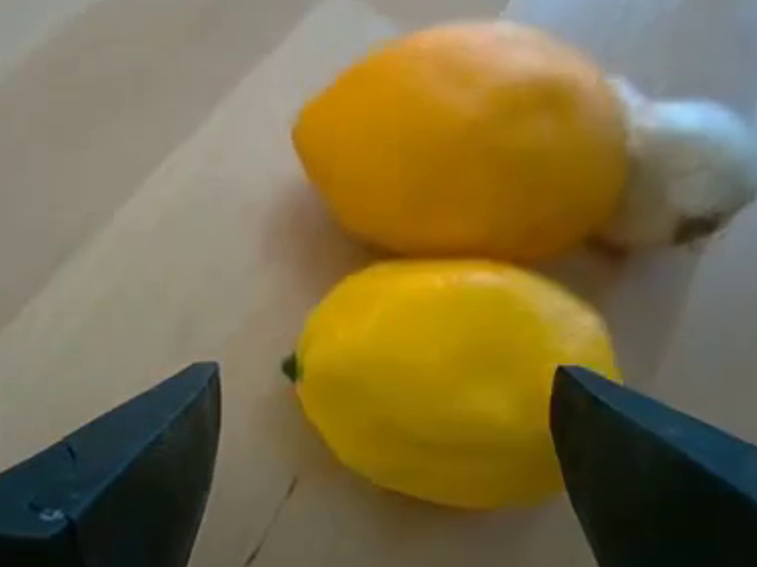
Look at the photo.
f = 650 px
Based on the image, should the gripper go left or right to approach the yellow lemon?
right
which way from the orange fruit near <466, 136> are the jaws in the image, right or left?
left
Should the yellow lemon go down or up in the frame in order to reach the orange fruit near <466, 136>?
up
